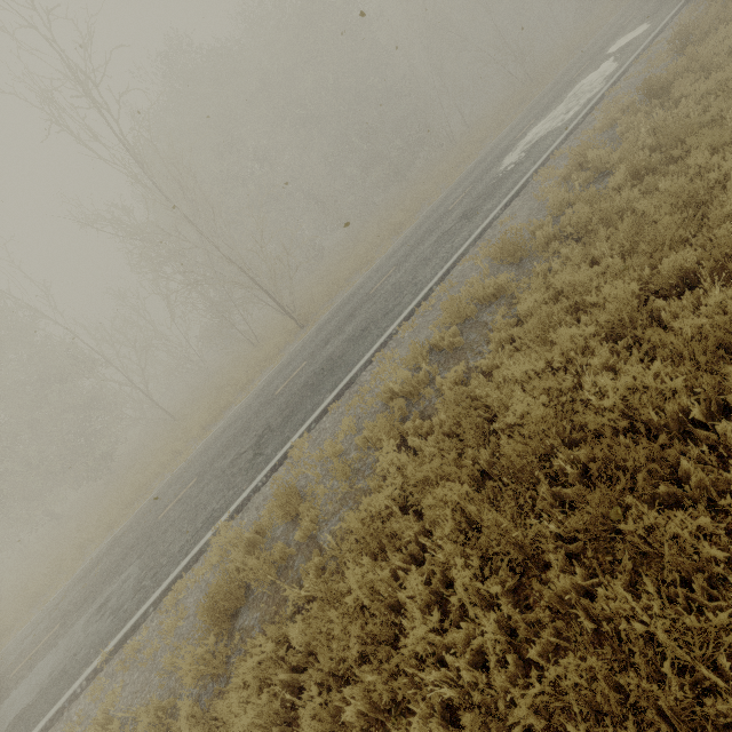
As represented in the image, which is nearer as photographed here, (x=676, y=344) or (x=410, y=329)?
(x=676, y=344)

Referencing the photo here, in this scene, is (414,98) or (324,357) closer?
(324,357)

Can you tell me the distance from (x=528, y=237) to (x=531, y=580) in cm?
754

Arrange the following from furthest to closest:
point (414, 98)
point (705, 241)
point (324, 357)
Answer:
point (414, 98), point (324, 357), point (705, 241)

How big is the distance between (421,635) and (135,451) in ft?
92.0

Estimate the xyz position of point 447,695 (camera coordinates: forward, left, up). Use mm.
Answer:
(2957, -661, -2666)

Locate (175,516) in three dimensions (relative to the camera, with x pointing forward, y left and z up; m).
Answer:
(10.12, 5.27, -4.16)

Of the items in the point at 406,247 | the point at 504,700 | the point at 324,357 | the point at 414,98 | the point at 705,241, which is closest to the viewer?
the point at 504,700

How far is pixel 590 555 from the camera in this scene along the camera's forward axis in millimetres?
3346

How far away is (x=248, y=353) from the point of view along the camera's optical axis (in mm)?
22516

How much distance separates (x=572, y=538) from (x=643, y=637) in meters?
0.97

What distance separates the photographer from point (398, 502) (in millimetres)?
5414

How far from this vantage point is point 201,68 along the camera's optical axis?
24.2 meters

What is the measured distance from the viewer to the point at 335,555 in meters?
5.34

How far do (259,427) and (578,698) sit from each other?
31.3ft

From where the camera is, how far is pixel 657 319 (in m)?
4.67

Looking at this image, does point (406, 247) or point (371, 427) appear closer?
point (371, 427)

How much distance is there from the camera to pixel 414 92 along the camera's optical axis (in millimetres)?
27453

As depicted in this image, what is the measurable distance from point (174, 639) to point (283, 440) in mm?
4207

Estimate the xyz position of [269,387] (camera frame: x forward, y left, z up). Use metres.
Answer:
(13.51, 3.57, -0.78)

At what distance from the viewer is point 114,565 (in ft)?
34.4

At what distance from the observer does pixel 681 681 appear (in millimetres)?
2285

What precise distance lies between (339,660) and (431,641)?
1244 mm
